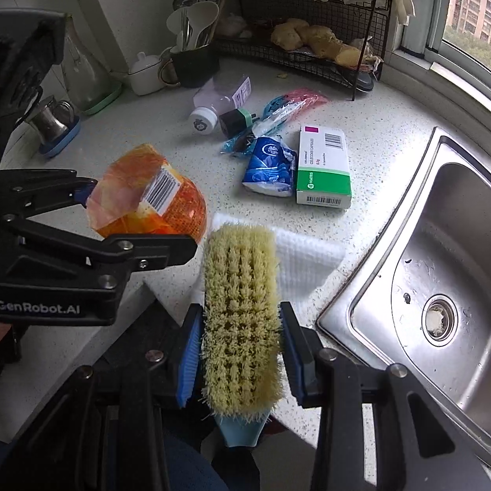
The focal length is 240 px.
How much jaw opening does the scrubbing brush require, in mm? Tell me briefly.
The scrubbing brush: about 32 mm.
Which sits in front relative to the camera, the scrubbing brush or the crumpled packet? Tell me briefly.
the scrubbing brush
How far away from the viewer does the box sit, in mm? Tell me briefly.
Roughly 231 mm.
